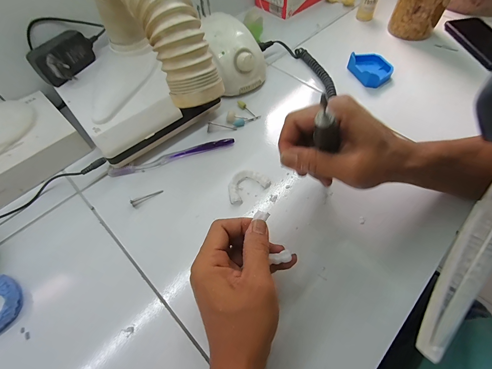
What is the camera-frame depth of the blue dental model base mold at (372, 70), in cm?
47.1
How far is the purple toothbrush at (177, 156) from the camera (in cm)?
38.3
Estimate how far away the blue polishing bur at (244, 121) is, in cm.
42.2
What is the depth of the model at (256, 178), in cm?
35.2
